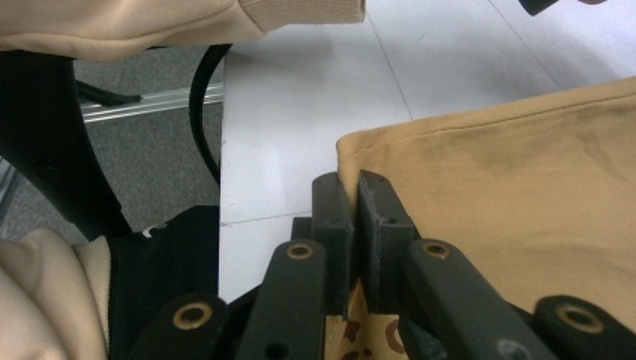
Would you say the spot at [249, 204] or the spot at [210, 237] is farther from the camera? Use a full sentence.
Measured from the camera, the farther of the spot at [249, 204] and the spot at [210, 237] is the spot at [210, 237].
Estimate the distance between the camera and the spot at [129, 333]. Tell me briefly.
The spot at [129, 333] sits 8.3 inches from the camera.
Work out which of the spot at [207, 243] and the spot at [441, 63] is closer to the camera. Use a full sentence.
Comparing the spot at [207, 243] and the spot at [441, 63], the smaller distance from the camera belongs to the spot at [441, 63].
